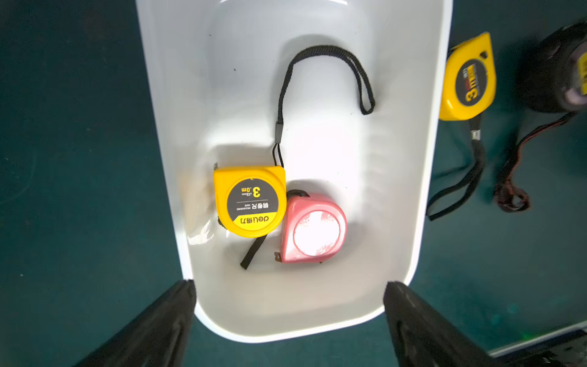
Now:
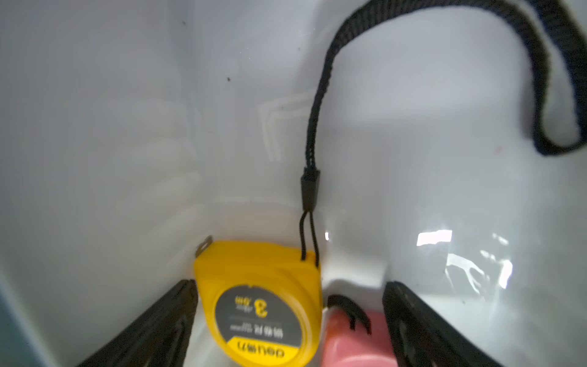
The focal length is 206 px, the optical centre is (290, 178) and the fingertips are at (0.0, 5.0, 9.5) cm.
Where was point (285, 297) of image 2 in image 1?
[271, 182]
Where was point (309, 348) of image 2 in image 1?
[280, 209]
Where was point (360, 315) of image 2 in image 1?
[303, 192]
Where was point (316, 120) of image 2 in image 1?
[284, 95]
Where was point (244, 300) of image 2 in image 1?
[246, 189]
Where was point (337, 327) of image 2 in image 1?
[293, 197]
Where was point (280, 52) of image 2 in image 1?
[263, 60]
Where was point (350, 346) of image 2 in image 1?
[302, 203]
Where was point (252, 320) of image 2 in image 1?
[250, 202]
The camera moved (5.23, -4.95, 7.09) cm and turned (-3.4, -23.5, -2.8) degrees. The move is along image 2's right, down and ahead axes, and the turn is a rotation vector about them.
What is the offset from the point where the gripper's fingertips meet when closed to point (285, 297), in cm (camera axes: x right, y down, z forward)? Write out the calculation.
Match in image 1: (271, 182)
Lens distortion: small
Without the rotation = (271, 182) rotated by (3.4, 23.5, 2.8) degrees = (358, 171)
Parallax in y = 171 - 297 = -126 px
Pixels from centre = 171 - 178 = -7 px
Depth = (focal length × move down - pixels from centre × move ahead) / parallax = (206 × (-4.95) - (-7) × 7.09) / (-126) = (-1019.7 - (-49.63)) / (-126) = -970.07 / (-126) = 7.7 cm
Right of the camera ≈ -0.2 cm
Down from the camera ≈ 4.2 cm
From the fingertips = (right, down, depth) - fingertips = (-0.2, 4.2, 7.7) - (0.0, 5.0, 9.5) = (-0.2, -0.8, -1.8) cm
Would closing now pinch that exact spot? maybe
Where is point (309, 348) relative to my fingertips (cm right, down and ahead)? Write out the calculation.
Match in image 1: (280, 209)
Lens distortion: small
Without the rotation = (280, 209) rotated by (3.4, 23.5, 2.8) degrees = (366, 200)
Parallax in y = 200 - 348 = -148 px
Pixels from centre = 200 - 178 = 22 px
Depth = (focal length × move down - pixels from centre × move ahead) / parallax = (206 × (-4.95) - 22 × 7.09) / (-148) = (-1019.7 - 155.98) / (-148) = -1175.68 / (-148) = 7.9 cm
Right of the camera ≈ 0.7 cm
Down from the camera ≈ 6.1 cm
From the fingertips = (right, down, depth) - fingertips = (0.7, 6.1, 7.9) - (0.0, 5.0, 9.5) = (0.7, 1.1, -1.6) cm
Would closing now pinch that exact spot? yes
